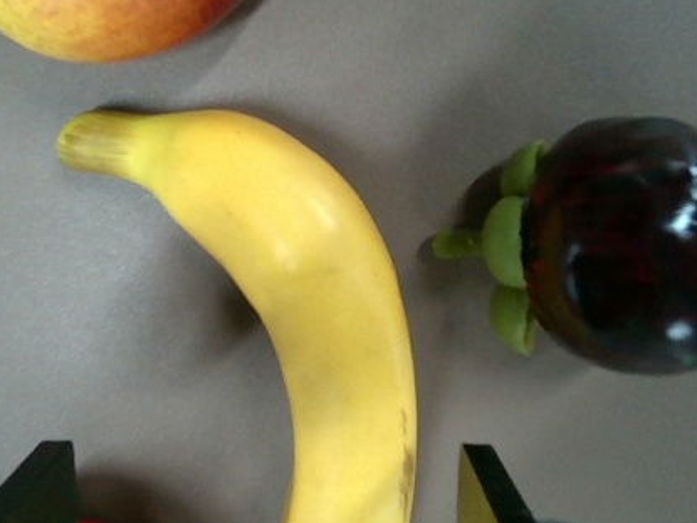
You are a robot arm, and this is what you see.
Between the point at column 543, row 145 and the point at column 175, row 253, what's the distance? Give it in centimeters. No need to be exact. 11 cm.
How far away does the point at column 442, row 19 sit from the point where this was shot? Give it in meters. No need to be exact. 0.18 m.
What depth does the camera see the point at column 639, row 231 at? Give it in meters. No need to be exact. 0.14 m.
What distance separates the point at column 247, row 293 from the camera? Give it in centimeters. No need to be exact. 17 cm.
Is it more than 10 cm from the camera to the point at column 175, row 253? Yes.
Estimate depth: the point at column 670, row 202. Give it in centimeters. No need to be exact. 14 cm.
